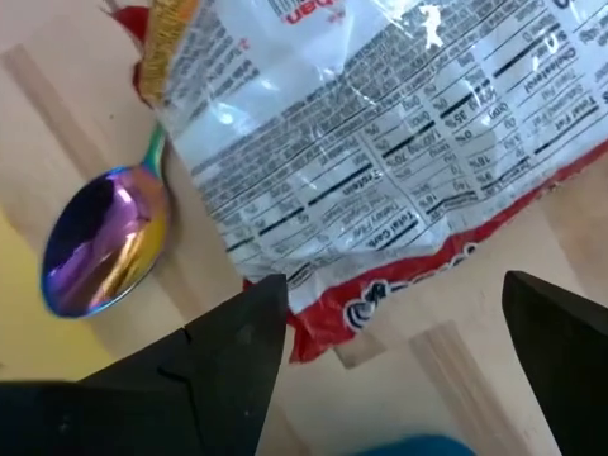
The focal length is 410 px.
The estimated distance from the printed nutrition panel at (404, 139) to the iridescent spoon at (95, 253) is 11 cm.
The longest visible dimension of the iridescent spoon at (95, 253) is 5 cm.
The physical width of the iridescent spoon at (95, 253) comes out to 3 cm.
